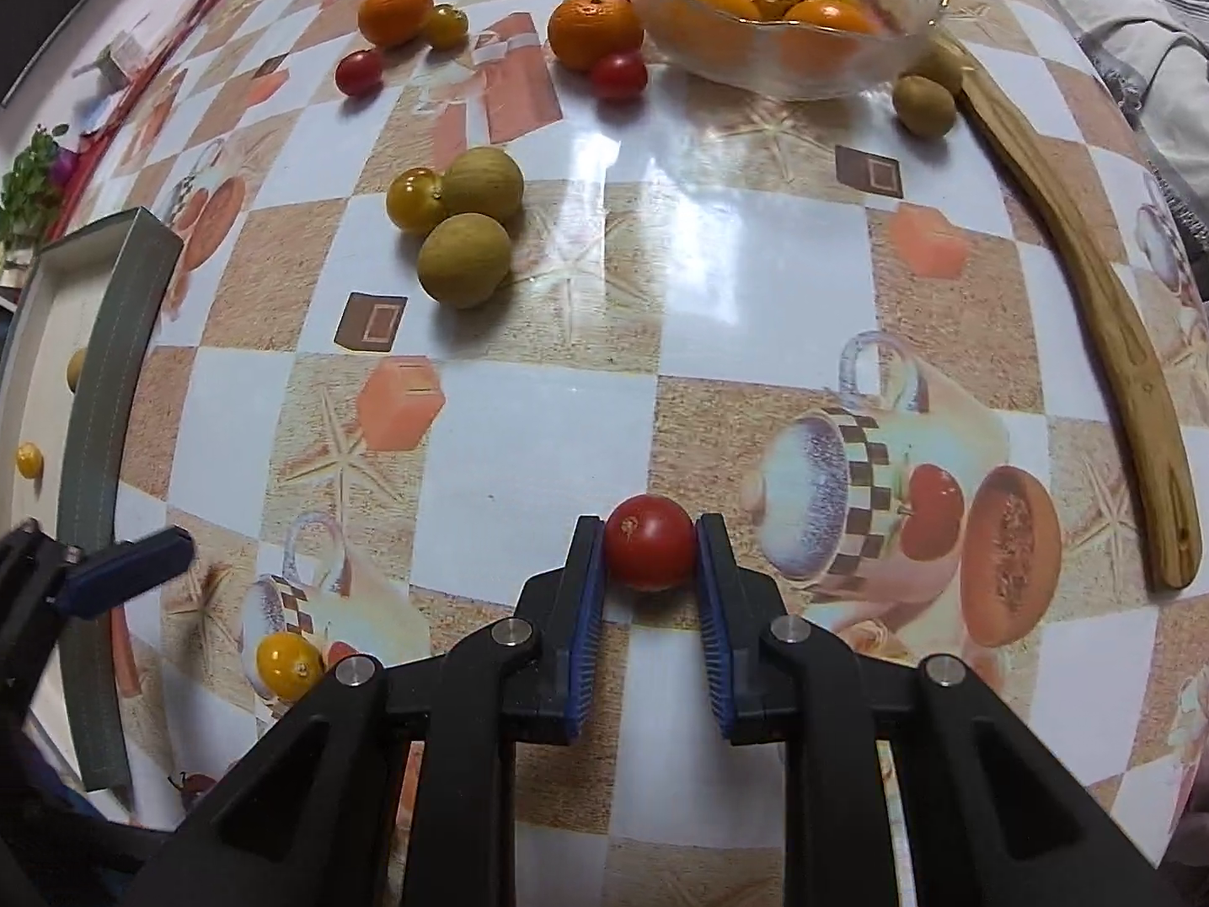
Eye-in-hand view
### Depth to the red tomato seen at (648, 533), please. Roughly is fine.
Approx. 11 cm

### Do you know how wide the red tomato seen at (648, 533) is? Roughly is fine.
Approx. 2 cm

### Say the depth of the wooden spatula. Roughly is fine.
Approx. 14 cm

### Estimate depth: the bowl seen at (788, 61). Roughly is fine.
Approx. 13 cm

